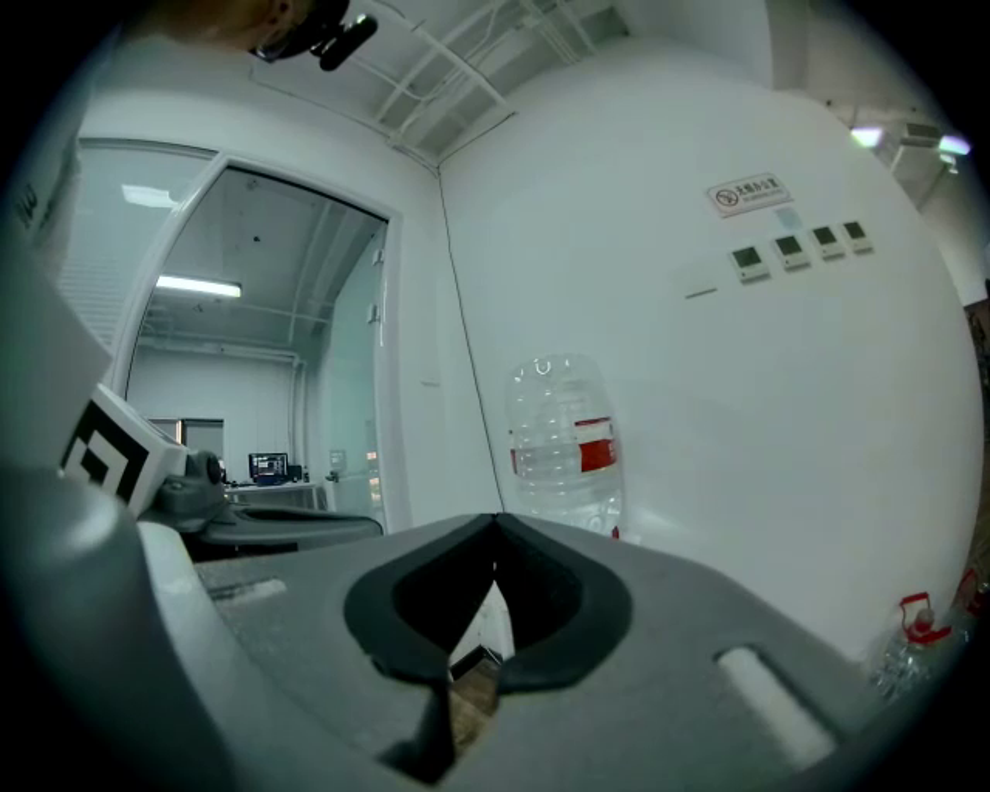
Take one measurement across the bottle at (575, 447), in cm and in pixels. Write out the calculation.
True size ≈ 22.7 cm
Endpoints: (511, 456), (614, 442)
Size in the image = √((614 − 511)² + (456 − 442)²) = 104 px
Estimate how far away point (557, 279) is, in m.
0.72
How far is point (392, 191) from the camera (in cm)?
107.1
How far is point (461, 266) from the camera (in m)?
1.03
